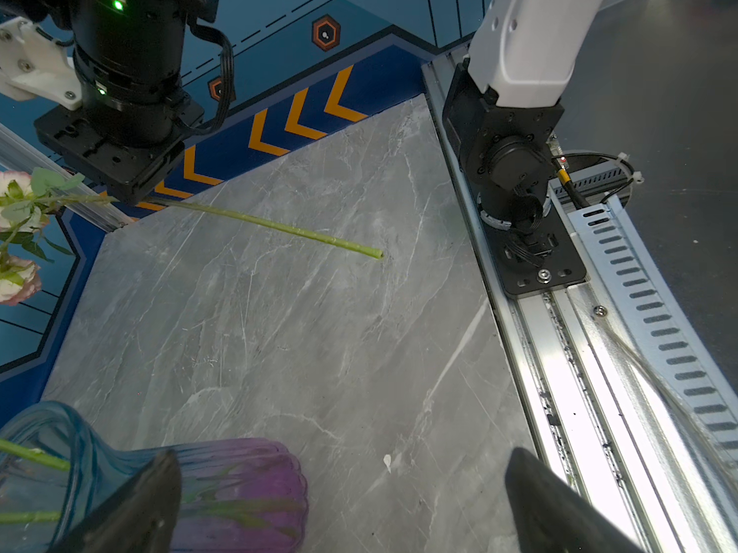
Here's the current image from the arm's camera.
If you stretched a string from the point at [256, 24] straight to the point at [310, 248], how long would it be, in meters? Round it. Use a full sentence. Answer: Measured point to point, the point at [256, 24] and the point at [310, 248] are 0.33 m apart.
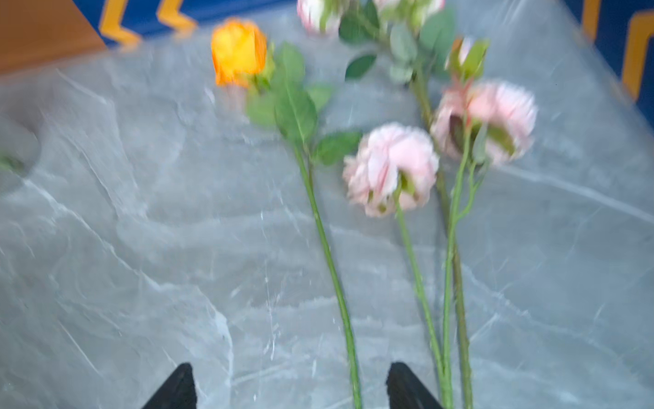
If you stretched a string from the point at [233, 245] straight to the point at [339, 272], how long would it be, in meters? Round it. Use a full sentence. Answer: Measured point to point, the point at [233, 245] and the point at [339, 272] are 0.10 m apart.
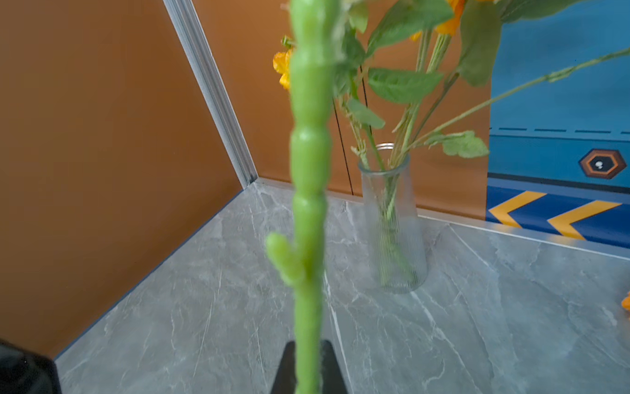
If you stretched a string from the point at [544, 218] straight to the point at [38, 271], how long would it be, in meters? Round it. Use a full sentence. Answer: Measured point to point, the point at [544, 218] and the point at [38, 271] are 0.89 m apart.
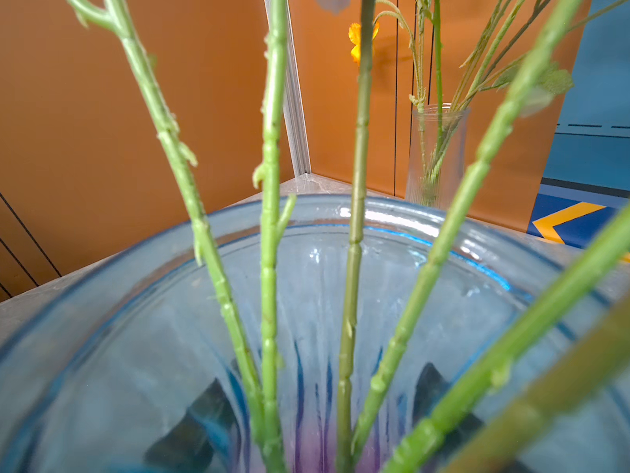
If you stretched a string from the point at [57, 94] straight to the point at [139, 224], how long would it be, in meters? Round it. Use a full sentence. Answer: Measured point to point, the point at [57, 94] and the point at [139, 224] are 0.26 m apart.
